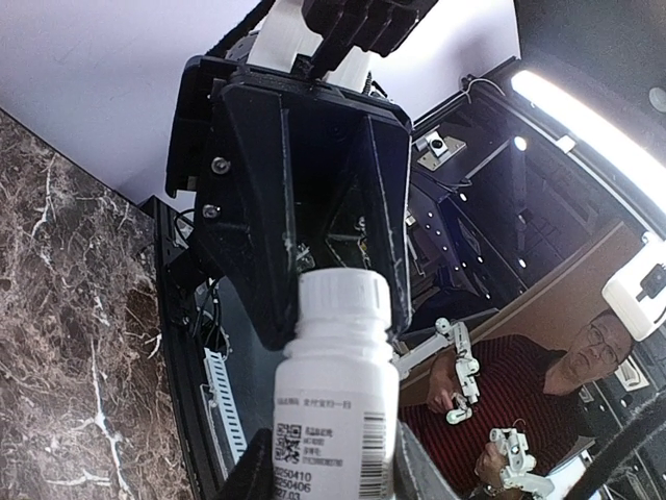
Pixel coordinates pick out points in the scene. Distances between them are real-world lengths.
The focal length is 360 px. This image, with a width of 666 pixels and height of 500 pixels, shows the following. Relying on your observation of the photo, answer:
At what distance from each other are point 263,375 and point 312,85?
1.995 ft

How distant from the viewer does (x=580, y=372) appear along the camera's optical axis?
79.8 cm

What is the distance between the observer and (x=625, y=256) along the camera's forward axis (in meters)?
1.930

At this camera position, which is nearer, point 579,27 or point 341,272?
point 341,272

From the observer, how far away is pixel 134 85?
51.2 cm

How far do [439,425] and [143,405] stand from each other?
866mm

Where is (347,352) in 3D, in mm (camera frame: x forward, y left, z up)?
(80, -5, -23)

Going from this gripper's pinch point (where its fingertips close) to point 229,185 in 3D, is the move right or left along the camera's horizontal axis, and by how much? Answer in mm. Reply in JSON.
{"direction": "left", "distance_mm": 36}

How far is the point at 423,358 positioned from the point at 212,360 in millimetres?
734

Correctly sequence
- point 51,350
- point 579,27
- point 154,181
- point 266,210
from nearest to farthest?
point 266,210, point 51,350, point 154,181, point 579,27

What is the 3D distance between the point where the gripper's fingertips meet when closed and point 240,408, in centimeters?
48.8

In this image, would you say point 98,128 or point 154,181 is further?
point 154,181

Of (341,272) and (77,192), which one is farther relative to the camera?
(77,192)

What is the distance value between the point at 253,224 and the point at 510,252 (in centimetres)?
547.8

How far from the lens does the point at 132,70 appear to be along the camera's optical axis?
491 millimetres

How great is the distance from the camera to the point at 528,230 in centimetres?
422.8

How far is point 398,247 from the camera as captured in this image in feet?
0.355

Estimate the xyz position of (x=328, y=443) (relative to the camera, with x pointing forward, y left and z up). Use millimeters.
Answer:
(69, -1, -41)

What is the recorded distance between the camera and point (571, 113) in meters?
0.514

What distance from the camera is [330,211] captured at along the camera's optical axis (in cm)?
15.1

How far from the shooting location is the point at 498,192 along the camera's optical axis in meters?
4.289

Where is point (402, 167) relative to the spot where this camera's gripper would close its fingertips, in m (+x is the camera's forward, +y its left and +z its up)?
(0.035, -0.026, 0.085)

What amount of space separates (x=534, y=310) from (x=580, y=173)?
2.015m

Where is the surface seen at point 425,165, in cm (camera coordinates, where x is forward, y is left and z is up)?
(85.8, -25.4, 21.7)

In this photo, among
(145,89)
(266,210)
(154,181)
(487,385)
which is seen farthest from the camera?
(487,385)

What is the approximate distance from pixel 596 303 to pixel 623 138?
205.7cm

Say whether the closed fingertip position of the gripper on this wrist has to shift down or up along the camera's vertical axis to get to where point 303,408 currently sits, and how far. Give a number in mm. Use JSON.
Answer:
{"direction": "up", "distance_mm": 19}
